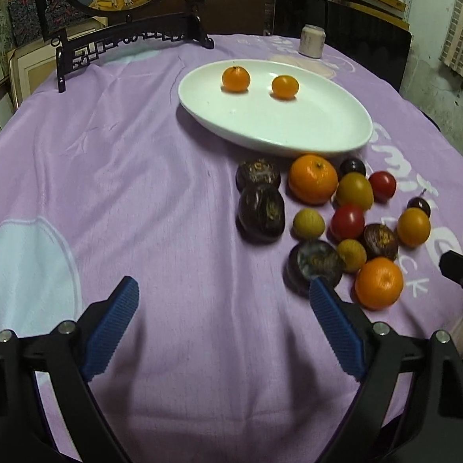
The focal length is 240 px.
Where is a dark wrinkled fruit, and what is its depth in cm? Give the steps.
Location: (261, 205)
Endpoints: (259, 184), (262, 242)
Size in pixels = √((262 - 259)² + (242 - 184)²) = 58 px
Physical size ≈ 4.2 cm
Distance = focal length · physical size / size in pixels = 240 · 4.2 / 58 = 17.4 cm
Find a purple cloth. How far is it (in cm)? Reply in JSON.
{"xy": [101, 183], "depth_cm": 20.9}
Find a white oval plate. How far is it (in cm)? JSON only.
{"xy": [325, 120], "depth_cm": 29.1}
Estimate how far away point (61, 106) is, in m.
0.328
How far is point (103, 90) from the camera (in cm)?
34.0
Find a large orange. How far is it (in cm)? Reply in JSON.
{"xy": [312, 174], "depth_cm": 19.0}
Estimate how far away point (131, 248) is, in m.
0.170
